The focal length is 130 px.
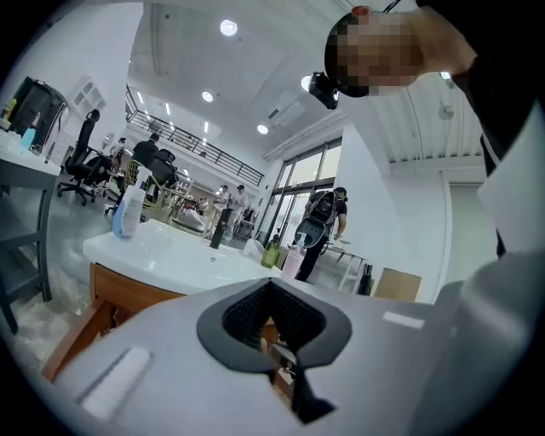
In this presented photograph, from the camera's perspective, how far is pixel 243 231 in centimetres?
510.3

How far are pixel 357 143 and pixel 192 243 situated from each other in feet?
13.088

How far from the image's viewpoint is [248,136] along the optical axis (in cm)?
616.2

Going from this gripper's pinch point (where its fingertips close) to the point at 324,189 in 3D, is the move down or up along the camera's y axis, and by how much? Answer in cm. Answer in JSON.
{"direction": "up", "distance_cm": 79.8}

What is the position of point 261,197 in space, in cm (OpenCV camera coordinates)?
(-34.2, -86.7, 626.4)

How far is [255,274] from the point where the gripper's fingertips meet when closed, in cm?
34.4

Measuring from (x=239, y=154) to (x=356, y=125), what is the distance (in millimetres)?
6010

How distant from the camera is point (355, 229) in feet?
7.030

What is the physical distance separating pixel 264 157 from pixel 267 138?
113.2cm

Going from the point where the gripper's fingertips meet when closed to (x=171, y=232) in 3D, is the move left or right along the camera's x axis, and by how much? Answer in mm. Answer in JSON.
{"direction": "left", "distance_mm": 393}

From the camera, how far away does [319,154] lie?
4.339 meters

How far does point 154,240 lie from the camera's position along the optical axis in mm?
305

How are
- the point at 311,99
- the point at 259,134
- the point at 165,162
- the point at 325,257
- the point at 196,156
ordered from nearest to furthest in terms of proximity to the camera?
the point at 165,162, the point at 325,257, the point at 311,99, the point at 196,156, the point at 259,134

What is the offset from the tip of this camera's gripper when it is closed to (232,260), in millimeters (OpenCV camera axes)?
(-147, 123, 362)

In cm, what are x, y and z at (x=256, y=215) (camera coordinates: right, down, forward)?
(-52.1, 1.6, 593.3)

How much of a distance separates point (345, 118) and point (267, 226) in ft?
15.965

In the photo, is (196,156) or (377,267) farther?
(196,156)

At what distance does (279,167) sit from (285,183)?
1.329m

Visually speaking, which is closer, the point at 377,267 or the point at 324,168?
the point at 377,267

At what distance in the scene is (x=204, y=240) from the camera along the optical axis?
543mm

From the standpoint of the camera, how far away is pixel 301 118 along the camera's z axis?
4391 millimetres

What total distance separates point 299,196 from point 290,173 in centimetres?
151.3

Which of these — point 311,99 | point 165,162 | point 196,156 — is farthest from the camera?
point 196,156

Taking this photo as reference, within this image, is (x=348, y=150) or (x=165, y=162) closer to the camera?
(x=165, y=162)

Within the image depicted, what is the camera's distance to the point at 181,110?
453.9 centimetres

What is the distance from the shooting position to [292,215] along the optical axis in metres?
4.365

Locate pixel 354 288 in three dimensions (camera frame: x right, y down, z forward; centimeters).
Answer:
(138.1, 117.5, 165.1)
